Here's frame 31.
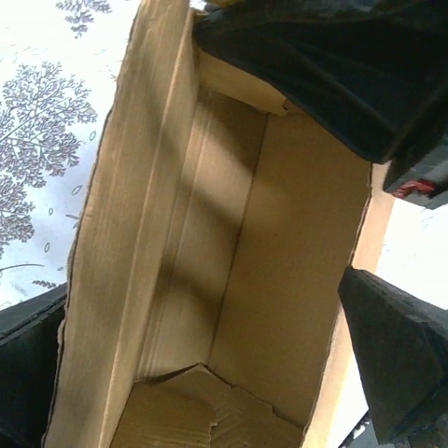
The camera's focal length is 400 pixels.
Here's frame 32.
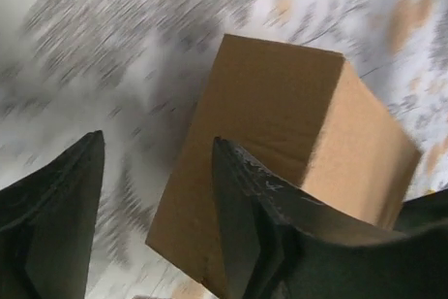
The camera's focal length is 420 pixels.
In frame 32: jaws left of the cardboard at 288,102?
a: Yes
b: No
a
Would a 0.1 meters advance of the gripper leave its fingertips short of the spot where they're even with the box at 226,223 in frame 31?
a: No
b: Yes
a
